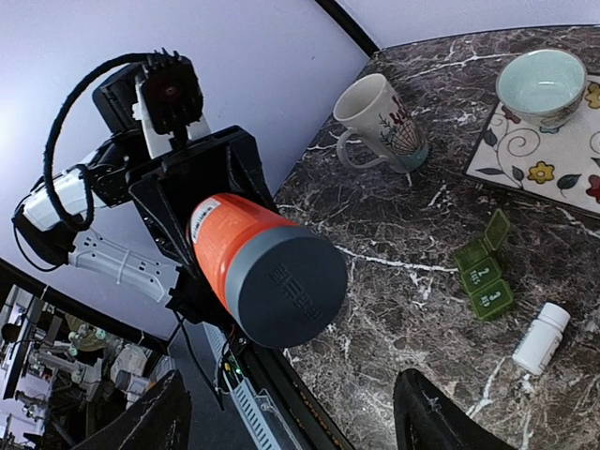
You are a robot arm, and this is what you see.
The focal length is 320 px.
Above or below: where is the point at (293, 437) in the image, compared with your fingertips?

Below

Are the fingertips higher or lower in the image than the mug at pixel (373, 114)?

Lower

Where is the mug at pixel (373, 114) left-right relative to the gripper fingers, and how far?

Right by 10.4 centimeters

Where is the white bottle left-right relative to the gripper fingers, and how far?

Right by 20.6 centimeters

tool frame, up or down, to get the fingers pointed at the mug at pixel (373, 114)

Up

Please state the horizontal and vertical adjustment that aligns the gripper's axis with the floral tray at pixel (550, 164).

Right by 29.6 centimeters, then up by 3.0 centimeters

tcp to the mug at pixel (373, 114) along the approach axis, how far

35.1 centimeters

